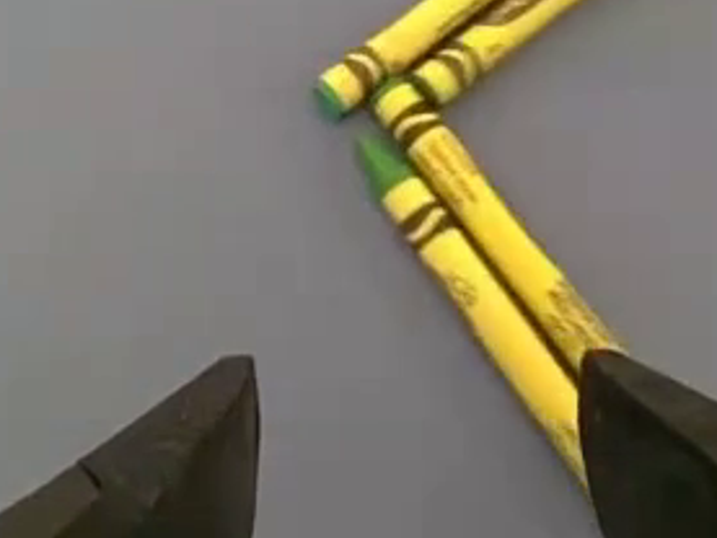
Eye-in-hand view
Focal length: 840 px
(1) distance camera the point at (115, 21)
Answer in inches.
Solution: 6.8 in or so.
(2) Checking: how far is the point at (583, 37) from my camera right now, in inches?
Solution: Depth: 6.7 in.
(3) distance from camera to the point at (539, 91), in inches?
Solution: 6.6 in.
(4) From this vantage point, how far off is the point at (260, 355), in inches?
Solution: Estimated at 6.1 in.
